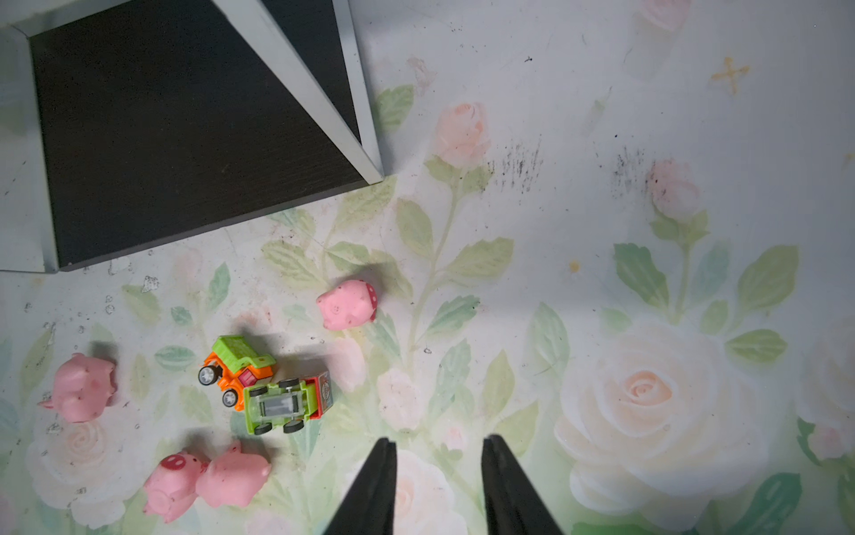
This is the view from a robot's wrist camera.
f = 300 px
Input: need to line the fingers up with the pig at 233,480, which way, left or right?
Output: left
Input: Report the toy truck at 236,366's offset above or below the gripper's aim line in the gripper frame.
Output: 64 mm down
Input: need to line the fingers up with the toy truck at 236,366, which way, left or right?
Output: left
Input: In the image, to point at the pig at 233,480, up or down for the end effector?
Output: down
